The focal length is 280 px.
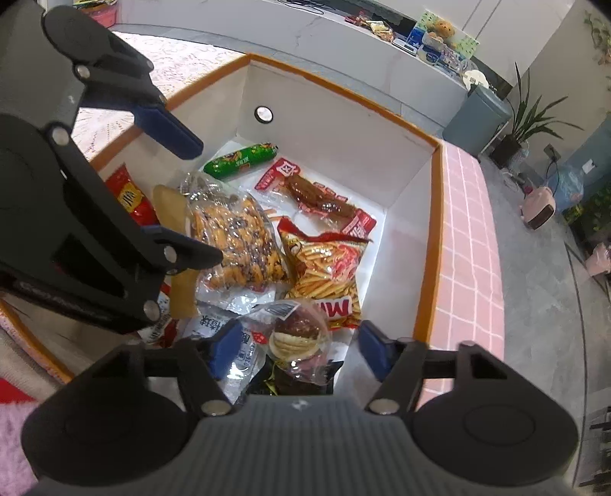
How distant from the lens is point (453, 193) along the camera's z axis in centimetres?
40.9

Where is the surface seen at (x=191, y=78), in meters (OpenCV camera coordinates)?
(-0.173, -0.287, 0.368)

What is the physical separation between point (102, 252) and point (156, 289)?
0.098ft

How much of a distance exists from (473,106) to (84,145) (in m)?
1.57

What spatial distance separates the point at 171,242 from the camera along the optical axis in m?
0.12

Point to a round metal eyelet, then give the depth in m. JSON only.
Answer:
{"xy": [264, 113], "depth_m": 0.284}

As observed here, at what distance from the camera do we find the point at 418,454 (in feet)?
0.13

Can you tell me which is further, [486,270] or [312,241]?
[486,270]

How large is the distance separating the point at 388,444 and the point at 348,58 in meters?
1.71

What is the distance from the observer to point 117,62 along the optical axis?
0.338 feet

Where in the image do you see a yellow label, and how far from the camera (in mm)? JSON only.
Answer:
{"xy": [127, 194], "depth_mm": 161}

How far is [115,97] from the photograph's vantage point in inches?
3.96

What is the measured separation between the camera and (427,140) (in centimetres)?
24.2

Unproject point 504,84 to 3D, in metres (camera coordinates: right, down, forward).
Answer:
(1.279, -1.090, 1.207)

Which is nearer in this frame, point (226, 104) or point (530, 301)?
point (226, 104)

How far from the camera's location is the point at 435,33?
110.2cm

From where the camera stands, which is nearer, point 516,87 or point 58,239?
point 58,239

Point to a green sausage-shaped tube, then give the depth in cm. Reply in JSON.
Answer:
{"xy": [240, 159], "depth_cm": 28.0}

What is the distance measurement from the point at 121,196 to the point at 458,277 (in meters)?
0.36

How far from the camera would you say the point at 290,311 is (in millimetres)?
191
